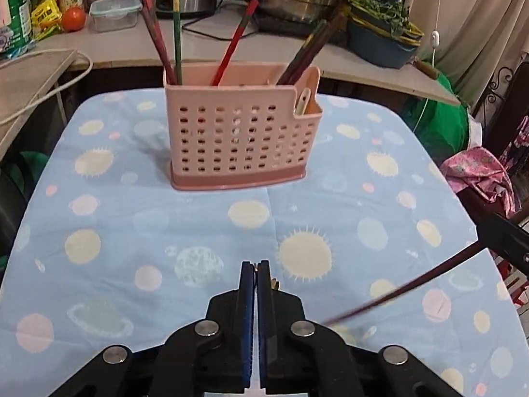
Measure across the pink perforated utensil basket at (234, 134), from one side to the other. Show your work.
True size ≈ 15.9 cm
Edge pixels: (241, 62), (246, 187)
Size in pixels = √((246 − 241)² + (187 − 62)²) = 125 px
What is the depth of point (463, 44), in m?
0.99
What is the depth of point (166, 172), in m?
0.39
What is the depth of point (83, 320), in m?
0.24
